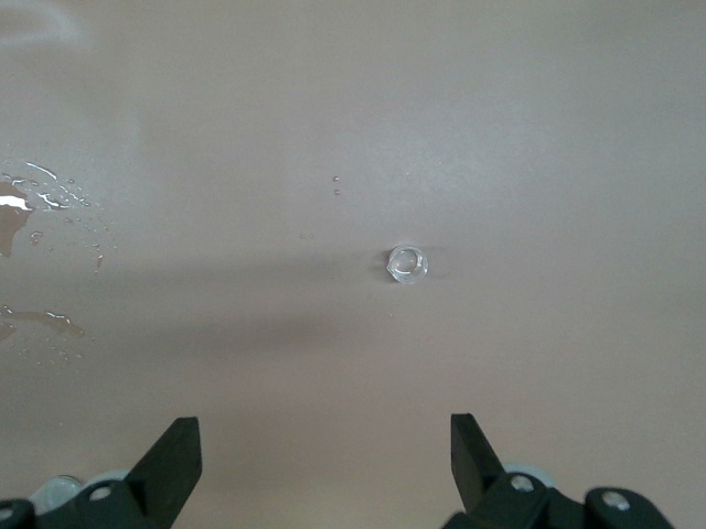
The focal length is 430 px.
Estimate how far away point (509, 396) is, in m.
0.649
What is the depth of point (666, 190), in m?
0.601
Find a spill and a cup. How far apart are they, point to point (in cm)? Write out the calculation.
Spill: at (21, 204), depth ≈ 62.3 cm
Cup: at (407, 265), depth ≈ 62.7 cm
Difference across the image ≈ 57.6 cm
Depth difference = 62.7 − 62.3 = 0.4 cm
Distance = √(difference across the image² + depth difference²) = √(57.6² + 0.4²) = 57.6 cm
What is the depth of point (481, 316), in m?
0.634
